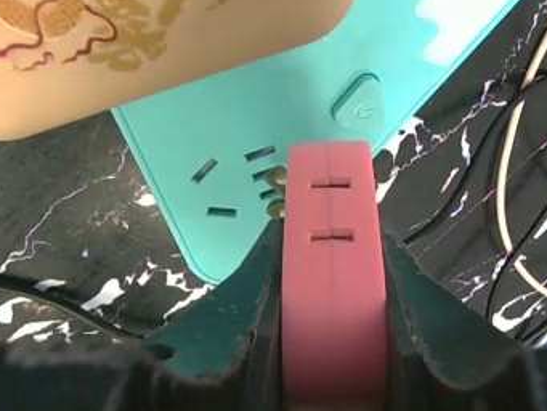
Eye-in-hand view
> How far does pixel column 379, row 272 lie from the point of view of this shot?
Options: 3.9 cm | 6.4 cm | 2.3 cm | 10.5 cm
10.5 cm
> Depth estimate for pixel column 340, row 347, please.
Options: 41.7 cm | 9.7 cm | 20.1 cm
9.7 cm
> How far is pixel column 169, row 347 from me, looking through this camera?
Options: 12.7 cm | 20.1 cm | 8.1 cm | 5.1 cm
8.1 cm
